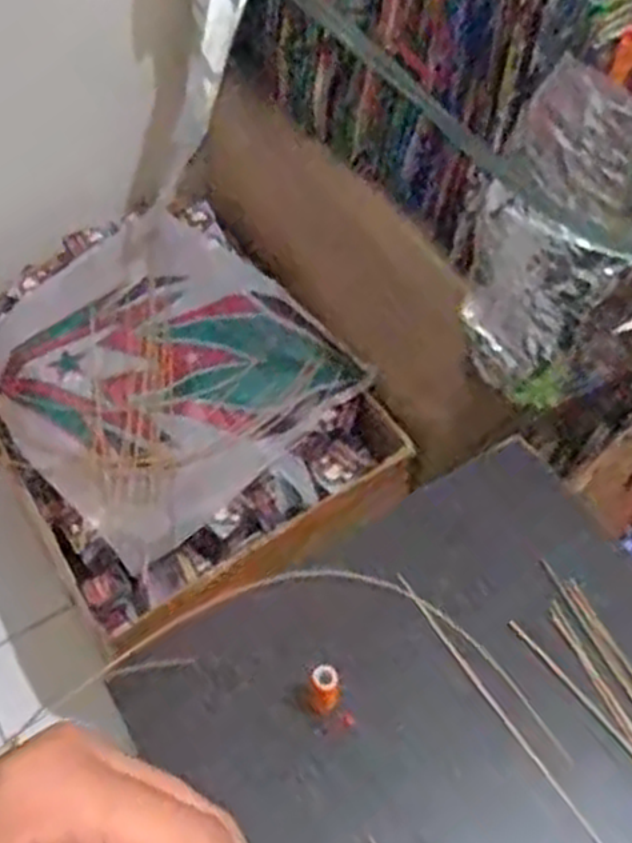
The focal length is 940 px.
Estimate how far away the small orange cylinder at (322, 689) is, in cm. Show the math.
Edge pixels: (324, 664), (324, 715)
True size: about 3.5 cm
Apparent size = 715 - 664 = 51 px
Depth = focal length * true size / apparent size = 940 * 3.5 / 51 = 64.5 cm
